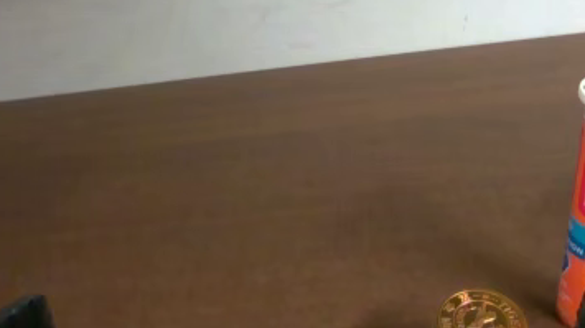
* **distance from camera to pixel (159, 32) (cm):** 62.8
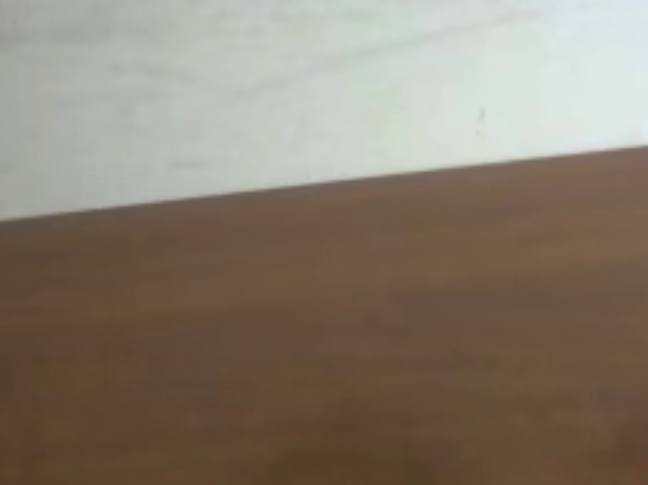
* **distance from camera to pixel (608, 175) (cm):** 61.4
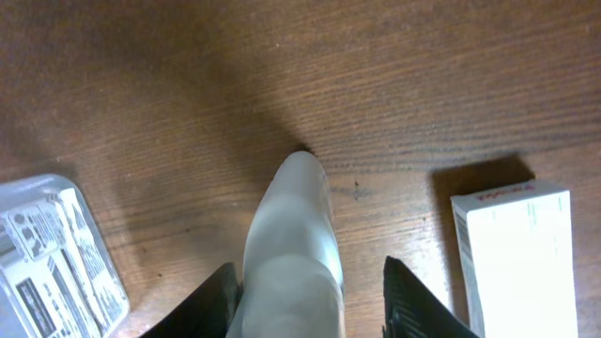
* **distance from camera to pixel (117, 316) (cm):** 19.5
